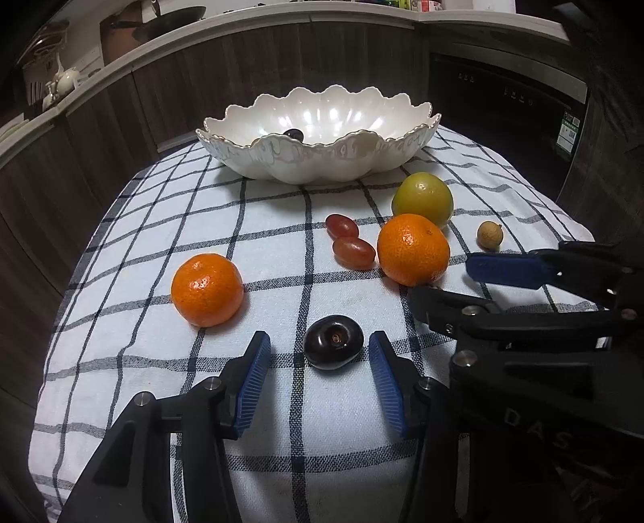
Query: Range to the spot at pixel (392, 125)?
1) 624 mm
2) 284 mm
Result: 2
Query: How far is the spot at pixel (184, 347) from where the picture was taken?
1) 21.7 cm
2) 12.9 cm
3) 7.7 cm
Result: 2
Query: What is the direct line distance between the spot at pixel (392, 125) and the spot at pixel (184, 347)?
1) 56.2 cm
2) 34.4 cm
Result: 2
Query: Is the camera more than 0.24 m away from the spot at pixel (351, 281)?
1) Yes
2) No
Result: 2
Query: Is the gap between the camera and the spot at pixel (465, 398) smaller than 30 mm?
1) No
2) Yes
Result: 1
